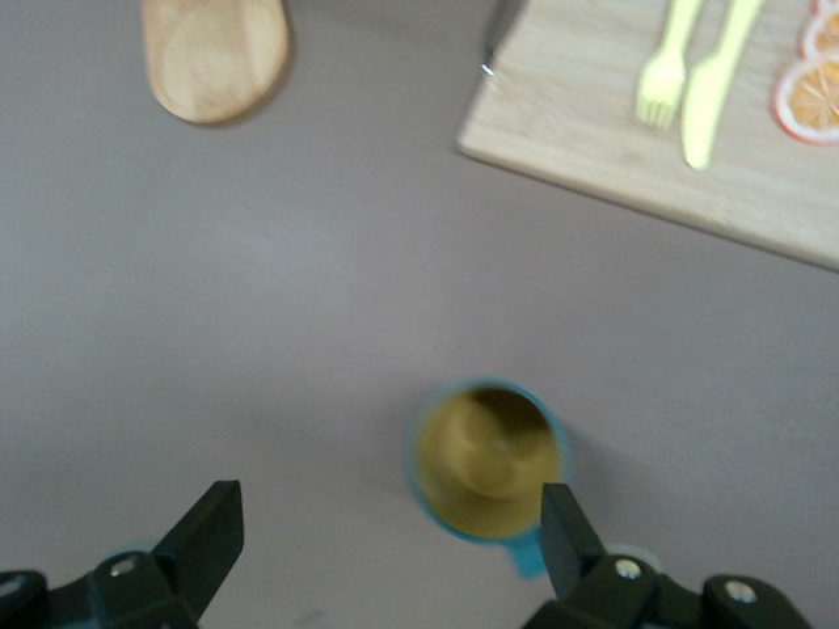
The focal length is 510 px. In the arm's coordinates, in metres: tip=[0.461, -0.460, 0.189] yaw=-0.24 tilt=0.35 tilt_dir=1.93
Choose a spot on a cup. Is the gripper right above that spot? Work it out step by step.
Cup: pixel (485, 444)
Where the gripper would land: (467, 464)
Error right in the image ≈ 0.013 m
Error up in the image ≈ 0.014 m
Image right, in the arm's axes = (cos(yaw), sin(yaw)) = (cos(-0.24), sin(-0.24)) = (0.971, -0.238)
Image up, in the arm's axes = (-sin(yaw), cos(yaw)) = (0.238, 0.971)
Move = error right × image right + error up × image up = 0.013 × (0.971, -0.238) + 0.014 × (0.238, 0.971) = (0.016, 0.011) m
Goal = tip + move = (0.461, -0.460) + (0.016, 0.011) = (0.477, -0.449) m
Distance to move = √(0.016² + 0.011²) = 0.019 m
Lined up (within 0.02 m)? 0.019 < 0.02, so yes
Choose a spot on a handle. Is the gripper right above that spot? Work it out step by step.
Handle: pixel (683, 22)
Where the gripper would land: (467, 464)
Error right in the image ≈ 0.164 m
Error up in the image ≈ 0.298 m
Image right, in the arm's axes = (cos(yaw), sin(yaw)) = (cos(-0.24), sin(-0.24)) = (0.971, -0.238)
Image up, in the arm's axes = (-sin(yaw), cos(yaw)) = (0.238, 0.971)
Move = error right × image right + error up × image up = 0.164 × (0.971, -0.238) + 0.298 × (0.238, 0.971) = (0.230, 0.250) m
Goal = tip + move = (0.461, -0.460) + (0.230, 0.250) = (0.691, -0.210) m
Distance to move = √(0.230² + 0.250²) = 0.340 m
Lined up (within 0.02 m)? 0.340 ≥ 0.02, so no
